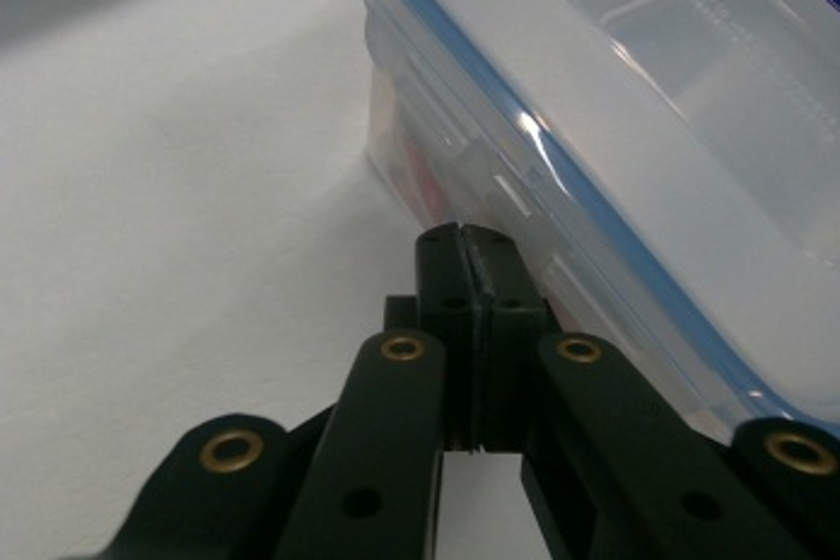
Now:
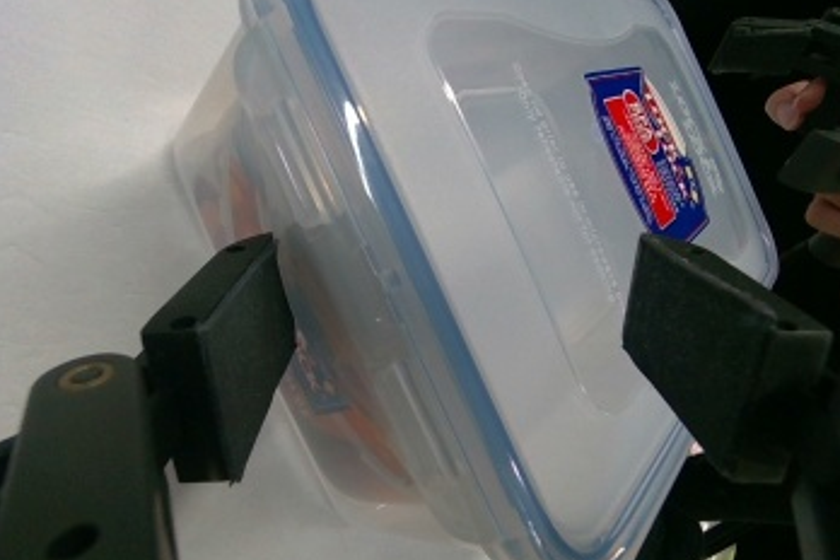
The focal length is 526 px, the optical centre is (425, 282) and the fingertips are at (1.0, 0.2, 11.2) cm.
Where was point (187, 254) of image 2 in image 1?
[397, 228]
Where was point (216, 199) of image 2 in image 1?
[404, 175]
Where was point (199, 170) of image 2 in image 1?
[388, 158]
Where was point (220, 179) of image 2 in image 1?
[402, 157]
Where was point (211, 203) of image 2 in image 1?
[402, 180]
